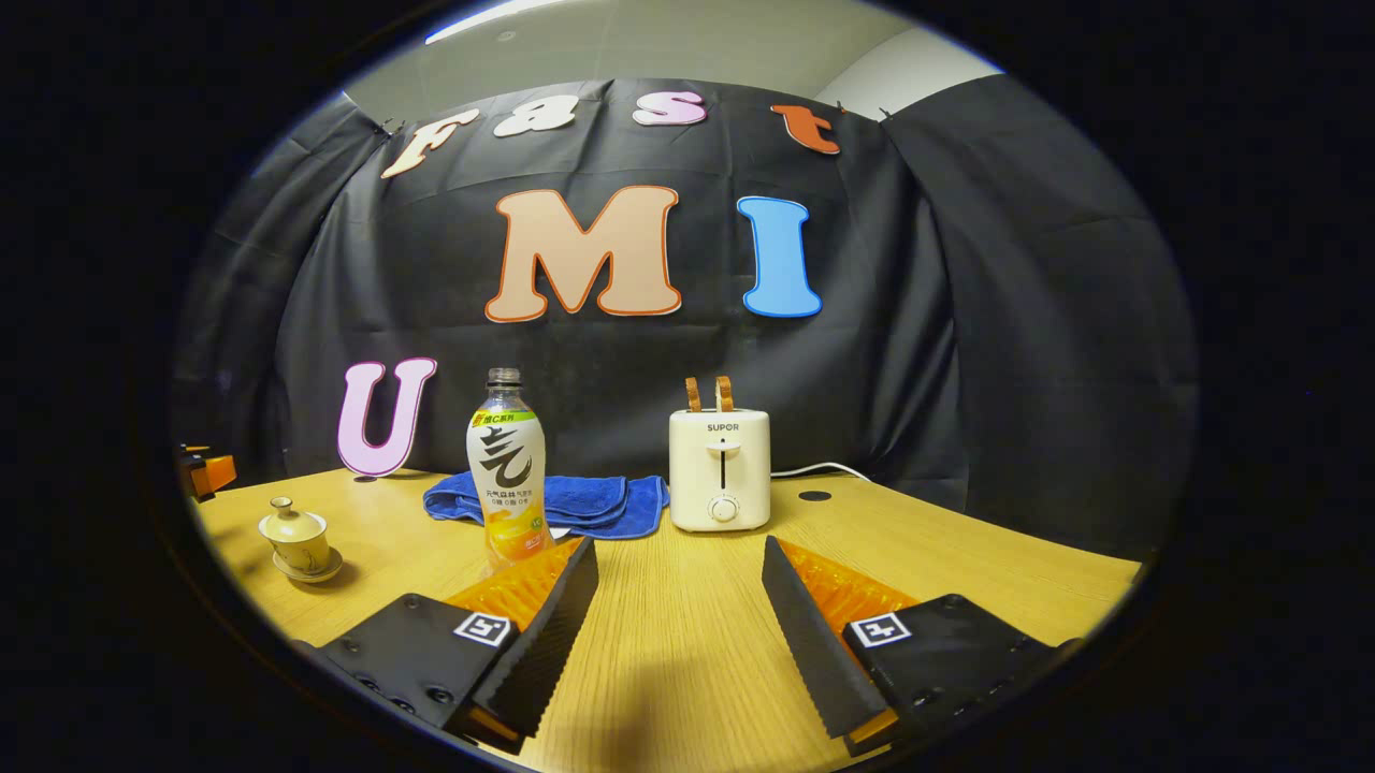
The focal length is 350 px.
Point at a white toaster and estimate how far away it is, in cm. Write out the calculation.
Pixel: (718, 441)
Edge pixels: (669, 470), (770, 470)
Size in pixels = 770 - 669 = 101 px
True size ≈ 12.6 cm
Distance = focal length · true size / size in pixels = 350 · 12.6 / 101 = 43.7 cm
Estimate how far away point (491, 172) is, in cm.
58.8
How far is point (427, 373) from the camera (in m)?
0.639
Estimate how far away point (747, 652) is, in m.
0.178
